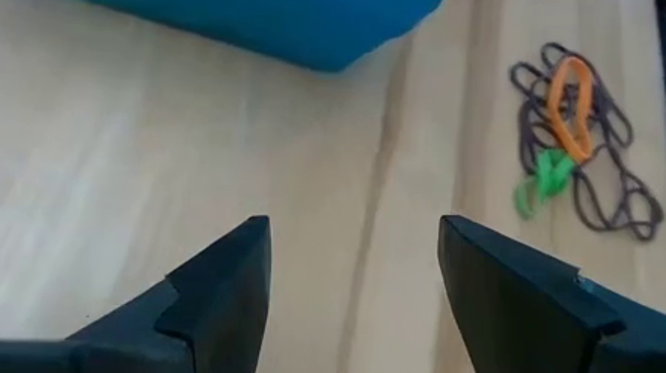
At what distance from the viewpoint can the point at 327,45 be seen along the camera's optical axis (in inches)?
8.48

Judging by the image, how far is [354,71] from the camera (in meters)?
0.25

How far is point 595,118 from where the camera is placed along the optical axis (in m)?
0.33

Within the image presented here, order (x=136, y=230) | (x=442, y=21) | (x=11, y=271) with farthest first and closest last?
(x=442, y=21) → (x=136, y=230) → (x=11, y=271)

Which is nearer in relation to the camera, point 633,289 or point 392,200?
point 392,200

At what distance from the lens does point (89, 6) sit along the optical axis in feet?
0.65

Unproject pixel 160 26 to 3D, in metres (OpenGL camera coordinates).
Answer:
(-0.077, 0.072, -0.210)

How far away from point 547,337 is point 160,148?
16.6 centimetres

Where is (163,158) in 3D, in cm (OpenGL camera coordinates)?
(-6.9, 1.1, -19.6)

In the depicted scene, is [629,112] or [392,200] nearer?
[392,200]

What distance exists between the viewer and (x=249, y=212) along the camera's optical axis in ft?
0.68

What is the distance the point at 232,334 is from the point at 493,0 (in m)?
0.31

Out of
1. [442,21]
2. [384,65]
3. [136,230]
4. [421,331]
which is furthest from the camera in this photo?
[442,21]

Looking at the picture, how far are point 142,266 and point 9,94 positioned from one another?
0.08 meters

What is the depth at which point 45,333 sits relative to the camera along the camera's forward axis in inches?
6.40

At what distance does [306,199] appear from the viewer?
0.22 m

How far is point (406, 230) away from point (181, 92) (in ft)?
0.40

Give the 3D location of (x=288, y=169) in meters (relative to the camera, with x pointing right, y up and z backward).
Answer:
(-0.020, 0.008, -0.220)

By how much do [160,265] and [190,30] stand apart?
0.10 m

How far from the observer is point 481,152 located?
0.28 meters

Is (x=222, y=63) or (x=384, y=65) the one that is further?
(x=384, y=65)

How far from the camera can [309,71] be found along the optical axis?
0.24m

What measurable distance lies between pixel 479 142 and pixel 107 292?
204 mm
